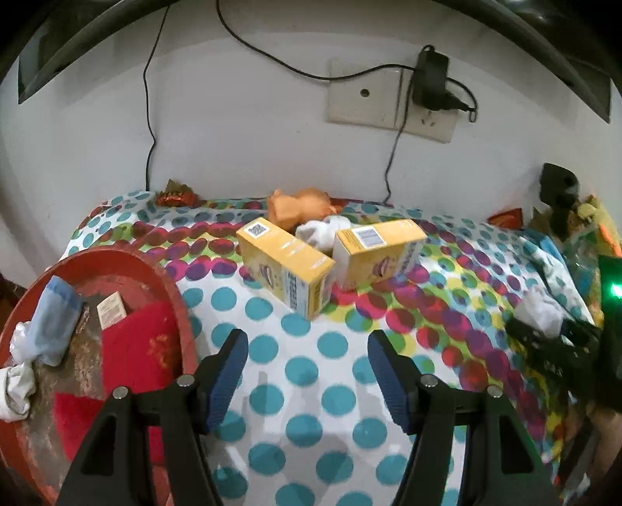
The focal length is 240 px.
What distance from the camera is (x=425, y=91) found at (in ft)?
0.581

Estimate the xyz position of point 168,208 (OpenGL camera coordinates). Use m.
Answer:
(-0.217, 0.094, -0.321)

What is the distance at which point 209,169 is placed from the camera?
1.023 feet

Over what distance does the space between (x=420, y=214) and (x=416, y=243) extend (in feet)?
0.489

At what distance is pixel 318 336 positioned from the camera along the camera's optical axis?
189mm

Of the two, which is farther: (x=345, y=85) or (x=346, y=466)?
(x=345, y=85)

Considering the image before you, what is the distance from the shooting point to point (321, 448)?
0.415 feet

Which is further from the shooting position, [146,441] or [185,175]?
[185,175]

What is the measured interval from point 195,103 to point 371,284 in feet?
1.038

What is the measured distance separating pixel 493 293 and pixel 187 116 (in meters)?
0.456

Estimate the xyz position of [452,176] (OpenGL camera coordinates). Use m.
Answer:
(0.218, 0.138, -0.291)

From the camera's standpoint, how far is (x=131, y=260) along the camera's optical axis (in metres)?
0.200

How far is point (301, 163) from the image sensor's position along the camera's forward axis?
30.3cm

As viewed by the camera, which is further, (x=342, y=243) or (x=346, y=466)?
(x=342, y=243)

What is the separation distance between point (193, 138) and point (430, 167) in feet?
1.114

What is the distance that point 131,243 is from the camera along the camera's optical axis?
0.258m

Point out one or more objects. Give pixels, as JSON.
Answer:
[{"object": "pale blue sock", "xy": [55, 319]}]

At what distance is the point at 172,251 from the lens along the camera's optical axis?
0.832 feet
